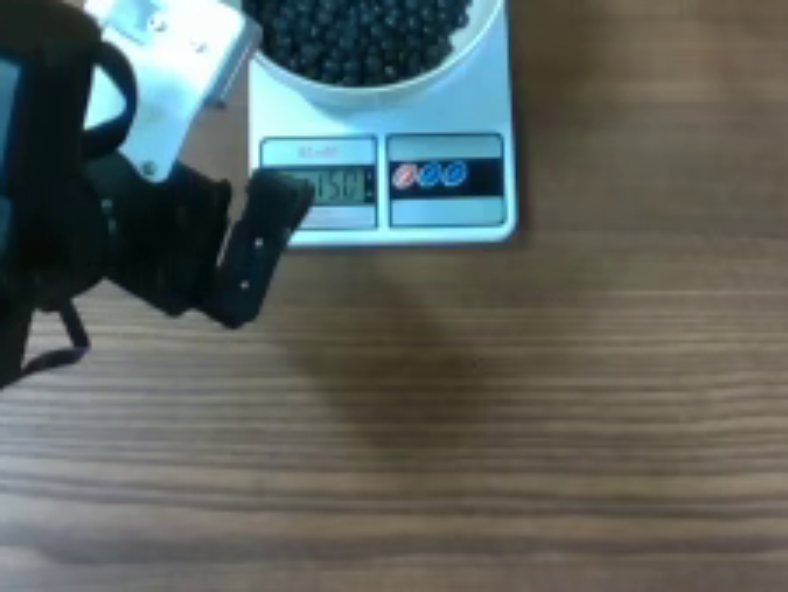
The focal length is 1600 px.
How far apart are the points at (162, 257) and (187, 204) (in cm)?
2.8
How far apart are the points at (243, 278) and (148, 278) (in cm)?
4.0
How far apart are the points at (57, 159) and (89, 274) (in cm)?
7.2
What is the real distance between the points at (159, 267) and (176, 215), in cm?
2.6
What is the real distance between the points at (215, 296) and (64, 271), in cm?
9.3
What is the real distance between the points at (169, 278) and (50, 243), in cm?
8.1
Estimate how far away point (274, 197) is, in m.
0.67
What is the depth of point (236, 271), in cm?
67.6
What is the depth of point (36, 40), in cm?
54.8
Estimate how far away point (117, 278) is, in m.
0.68
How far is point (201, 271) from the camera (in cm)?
66.3
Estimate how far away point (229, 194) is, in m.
0.65
